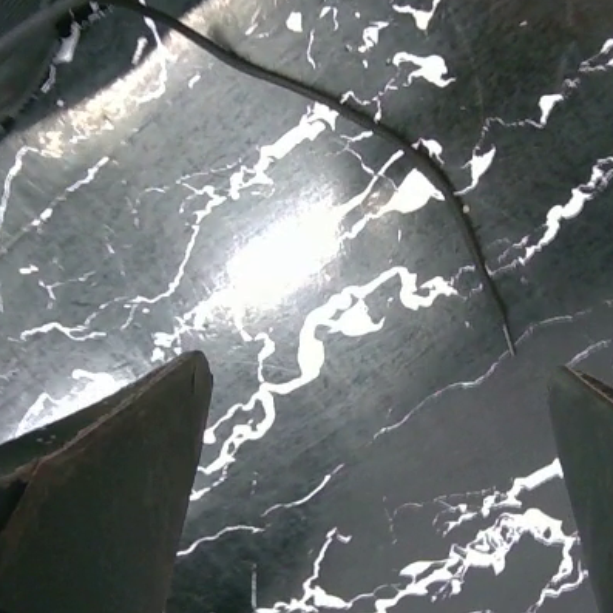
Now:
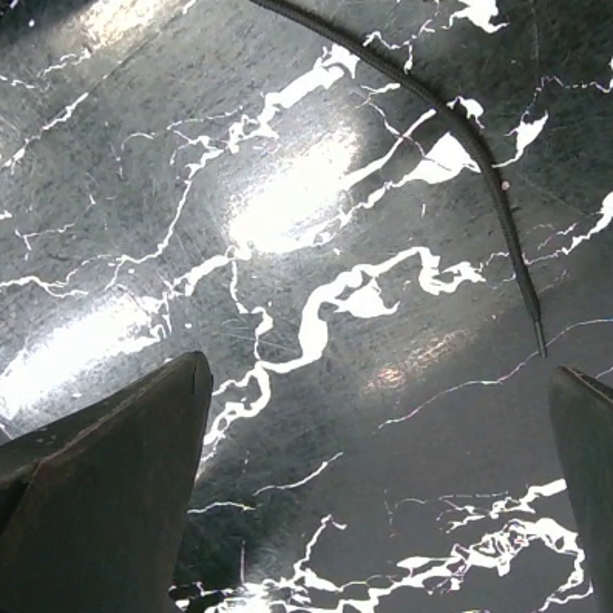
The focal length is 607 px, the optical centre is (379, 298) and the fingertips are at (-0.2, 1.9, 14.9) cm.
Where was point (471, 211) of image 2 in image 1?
[440, 233]
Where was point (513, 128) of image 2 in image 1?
[467, 161]
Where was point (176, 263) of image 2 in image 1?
[187, 299]
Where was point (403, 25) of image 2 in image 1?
[371, 85]
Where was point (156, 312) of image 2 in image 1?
[169, 346]
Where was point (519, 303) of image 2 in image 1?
[487, 309]
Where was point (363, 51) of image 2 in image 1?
[340, 107]
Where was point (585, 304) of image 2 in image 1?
[544, 305]
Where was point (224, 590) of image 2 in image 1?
out of view
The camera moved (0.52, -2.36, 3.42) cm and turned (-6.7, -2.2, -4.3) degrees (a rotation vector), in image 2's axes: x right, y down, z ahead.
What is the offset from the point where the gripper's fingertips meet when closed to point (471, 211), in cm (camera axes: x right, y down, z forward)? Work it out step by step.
Same point in image 1: (440, 233)
Lens distortion: small
With the camera's turn undone = (440, 233) rotated by (6.7, 2.2, 4.3) degrees = (473, 165)
Parallax in y = 165 - 211 = -46 px
Pixels from centre = 165 - 298 = -133 px
Depth = (focal length × move down - pixels from centre × move ahead) / parallax = (607 × (-2.36) - (-133) × 3.42) / (-46) = (-1432.52 - (-454.86)) / (-46) = -977.66 / (-46) = 21.3 cm
Right of the camera = (x - centre x) × depth / focal length = (471 - 379) × 21.3 / 607 = 3.2 cm
Down from the camera = (y - centre y) × depth / focal length = (211 - 298) × 21.3 / 607 = -3.1 cm
From the fingertips = (right, down, depth) - fingertips = (3.2, -3.1, 21.3) - (-0.2, 1.9, 14.9) = (3.4, -5.0, 6.4) cm
Would the fingertips close on that exact spot? no
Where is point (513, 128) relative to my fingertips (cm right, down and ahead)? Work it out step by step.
Same point in image 1: (467, 161)
Lens distortion: small
With the camera's turn undone = (467, 161) rotated by (6.7, 2.2, 4.3) degrees = (508, 91)
Parallax in y = 91 - 128 = -37 px
Pixels from centre = 91 - 298 = -207 px
Depth = (focal length × move down - pixels from centre × move ahead) / parallax = (607 × (-2.36) - (-207) × 3.42) / (-37) = (-1432.52 - (-707.94)) / (-37) = -724.58 / (-37) = 19.6 cm
Right of the camera = (x - centre x) × depth / focal length = (513 - 379) × 19.6 / 607 = 4.3 cm
Down from the camera = (y - centre y) × depth / focal length = (128 - 298) × 19.6 / 607 = -5.5 cm
From the fingertips = (right, down, depth) - fingertips = (4.3, -5.5, 19.6) - (-0.2, 1.9, 14.9) = (4.5, -7.4, 4.7) cm
Would the fingertips close on that exact spot? no
